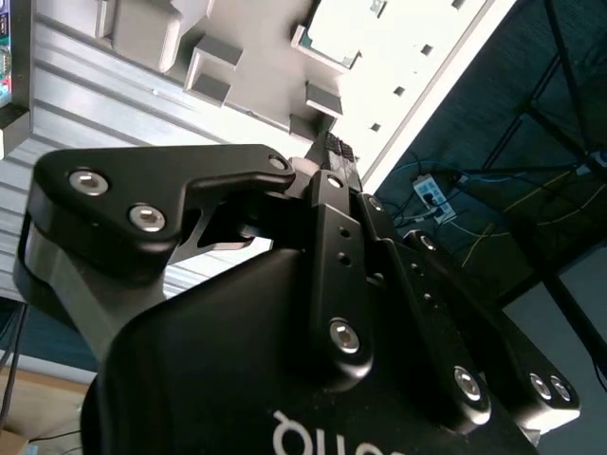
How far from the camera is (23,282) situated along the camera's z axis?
87 mm

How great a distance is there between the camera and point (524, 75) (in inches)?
44.45

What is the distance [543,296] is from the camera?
1.597 meters

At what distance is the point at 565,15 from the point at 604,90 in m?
0.295

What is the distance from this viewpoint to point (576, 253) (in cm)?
115.0

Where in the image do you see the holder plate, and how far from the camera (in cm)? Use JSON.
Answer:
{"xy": [237, 58], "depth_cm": 29.7}

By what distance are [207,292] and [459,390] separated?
0.170ft

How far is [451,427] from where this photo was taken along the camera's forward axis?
7.2 centimetres

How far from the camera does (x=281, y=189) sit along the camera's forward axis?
115 mm

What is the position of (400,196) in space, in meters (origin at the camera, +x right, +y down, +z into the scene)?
(0.380, -0.113, 1.441)

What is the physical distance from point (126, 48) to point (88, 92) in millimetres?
199

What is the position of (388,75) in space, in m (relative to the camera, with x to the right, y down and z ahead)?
(0.077, -0.134, 0.333)

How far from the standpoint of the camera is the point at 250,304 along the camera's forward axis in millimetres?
74

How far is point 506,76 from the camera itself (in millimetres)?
1132

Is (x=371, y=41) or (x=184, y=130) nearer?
(x=371, y=41)

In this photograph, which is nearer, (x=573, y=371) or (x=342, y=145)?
(x=342, y=145)

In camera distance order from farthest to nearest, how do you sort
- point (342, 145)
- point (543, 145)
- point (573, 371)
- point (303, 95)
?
point (573, 371) → point (543, 145) → point (303, 95) → point (342, 145)

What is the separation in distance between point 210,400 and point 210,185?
54 millimetres
